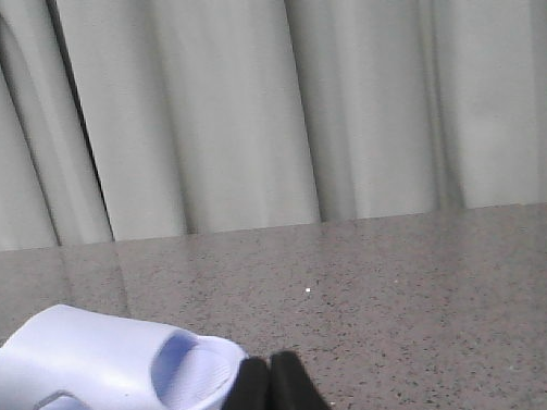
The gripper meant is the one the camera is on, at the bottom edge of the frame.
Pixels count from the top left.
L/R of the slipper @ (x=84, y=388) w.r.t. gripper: left
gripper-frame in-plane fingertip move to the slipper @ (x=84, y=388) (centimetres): left 9.1, then down 8.7
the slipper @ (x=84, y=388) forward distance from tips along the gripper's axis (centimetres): 12.7
